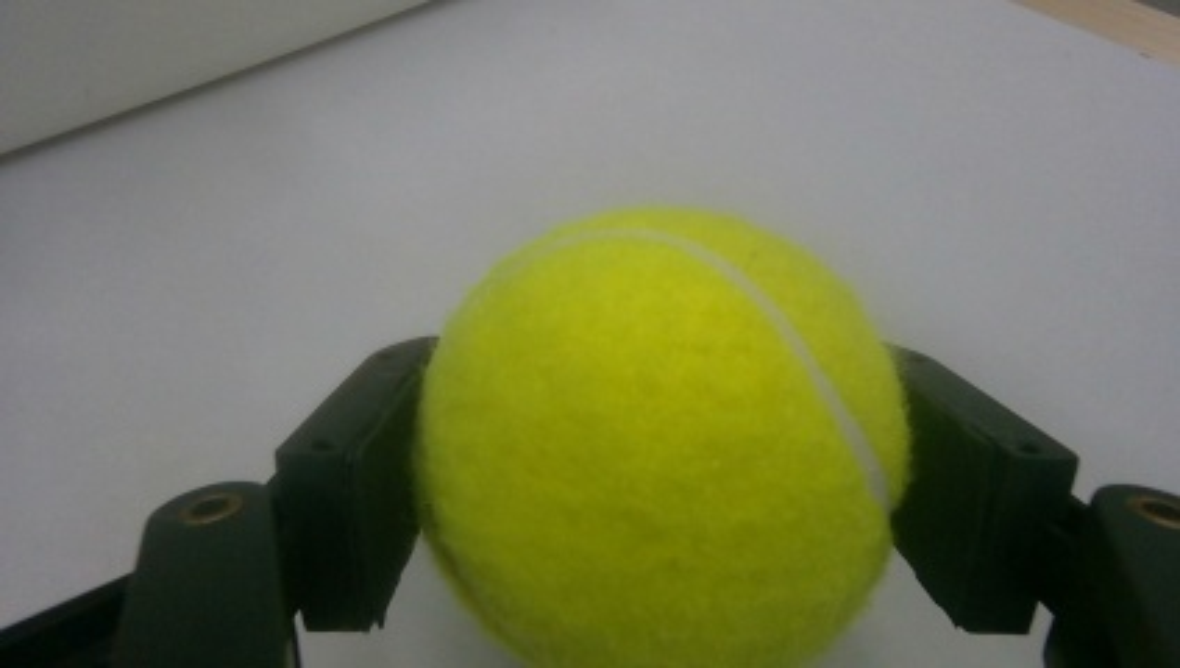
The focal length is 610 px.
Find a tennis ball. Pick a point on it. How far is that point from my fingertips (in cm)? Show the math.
Where the fingertips would meet: pixel (636, 380), depth ≈ 11.2 cm
Tennis ball: pixel (660, 455), depth ≈ 6.7 cm
Forward = object depth - fingertip depth = 6.7 - 11.2 = -4.5 cm
Right of the fingertips ≈ -0.1 cm
Down from the fingertips ≈ 0.5 cm
Distance = sqrt(forward^2 + right^2 + down^2) = sqrt((-4.5)^2 + (-0.1)^2 + 0.5^2) = 4.5 cm
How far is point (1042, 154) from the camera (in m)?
0.195
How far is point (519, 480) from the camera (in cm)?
7.0
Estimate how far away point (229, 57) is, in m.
0.208
